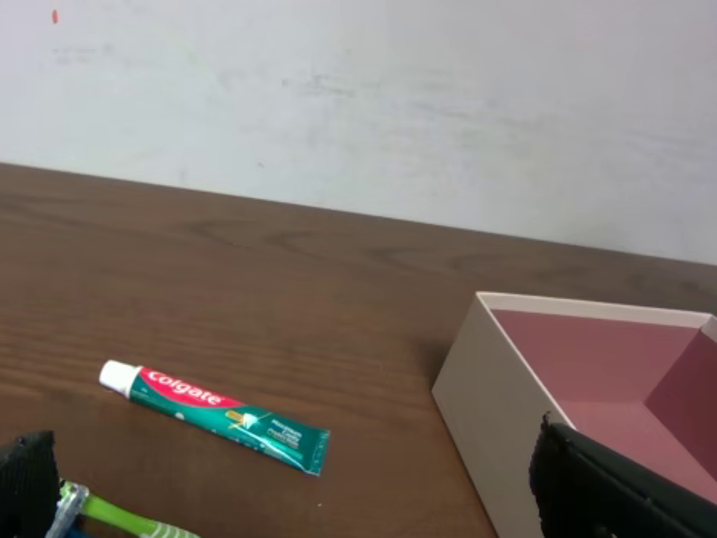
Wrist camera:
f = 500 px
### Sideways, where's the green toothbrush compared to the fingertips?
8 cm to the left to line up with the green toothbrush.

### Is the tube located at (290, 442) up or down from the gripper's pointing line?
For pointing at the tube located at (290, 442), the required vertical shift in gripper coordinates is down.

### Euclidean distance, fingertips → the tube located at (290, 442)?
It's 21 cm.

